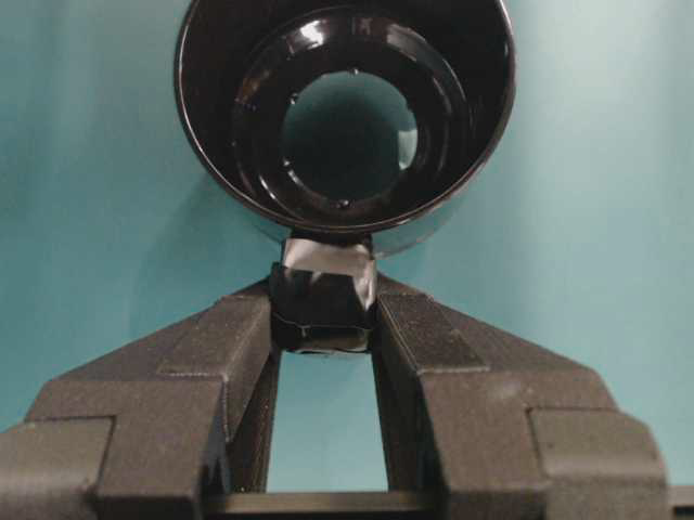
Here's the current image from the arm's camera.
Depth-wise, pixel (105, 269) exceeds pixel (534, 414) by 123 millimeters.
In this image, the depth of pixel (174, 400) is roughly 85 millimeters.
Along the camera's viewing axis, pixel (615, 250) is 206 millimeters out.
Ranking pixel (612, 478) and pixel (499, 264) by depth, the farther comes out as pixel (499, 264).
The range from the camera to pixel (470, 267) is 206 millimeters.
The Euclidean distance from pixel (174, 400) to pixel (534, 414) measures 44 millimeters.
